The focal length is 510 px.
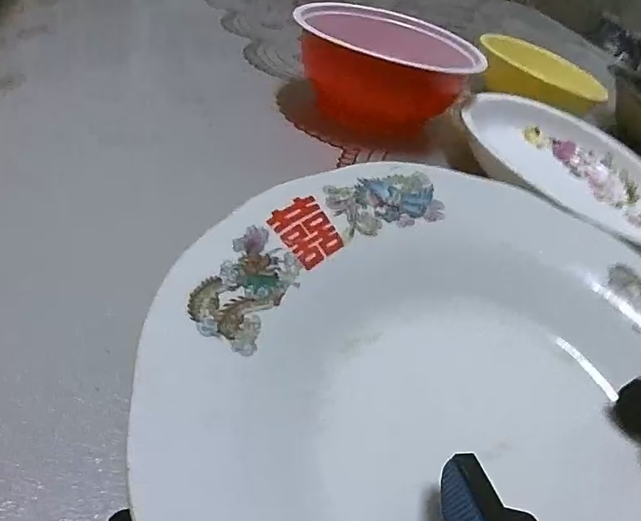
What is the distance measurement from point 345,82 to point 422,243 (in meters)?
0.137

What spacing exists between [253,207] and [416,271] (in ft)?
0.189

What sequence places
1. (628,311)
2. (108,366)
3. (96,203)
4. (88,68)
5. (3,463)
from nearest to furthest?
(3,463)
(108,366)
(628,311)
(96,203)
(88,68)

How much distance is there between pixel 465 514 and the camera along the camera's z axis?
0.091m

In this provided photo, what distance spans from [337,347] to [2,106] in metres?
0.258

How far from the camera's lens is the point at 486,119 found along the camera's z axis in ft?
0.993

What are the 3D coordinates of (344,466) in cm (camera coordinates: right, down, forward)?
(0.6, 5.0, 11.9)

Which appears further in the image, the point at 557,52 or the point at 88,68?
the point at 557,52

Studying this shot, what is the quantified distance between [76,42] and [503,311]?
1.206ft

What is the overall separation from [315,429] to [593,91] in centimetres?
39.2

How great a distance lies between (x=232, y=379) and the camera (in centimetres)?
11.4

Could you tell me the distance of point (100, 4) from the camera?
438mm

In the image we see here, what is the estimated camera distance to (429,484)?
12.1cm

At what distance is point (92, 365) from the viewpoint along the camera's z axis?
14.4cm

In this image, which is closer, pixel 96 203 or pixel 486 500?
pixel 486 500

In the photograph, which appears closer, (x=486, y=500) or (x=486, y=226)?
(x=486, y=500)

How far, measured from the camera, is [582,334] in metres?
0.167

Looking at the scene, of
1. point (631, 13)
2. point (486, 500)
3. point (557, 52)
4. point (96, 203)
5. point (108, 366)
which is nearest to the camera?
point (486, 500)

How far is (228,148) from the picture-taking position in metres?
0.252

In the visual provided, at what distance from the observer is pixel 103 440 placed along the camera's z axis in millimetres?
127

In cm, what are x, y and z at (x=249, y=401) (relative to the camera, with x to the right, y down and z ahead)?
(-1.6, 3.2, 11.4)

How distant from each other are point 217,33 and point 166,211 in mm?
253

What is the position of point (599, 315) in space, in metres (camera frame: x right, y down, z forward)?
(0.102, 0.017, 0.168)
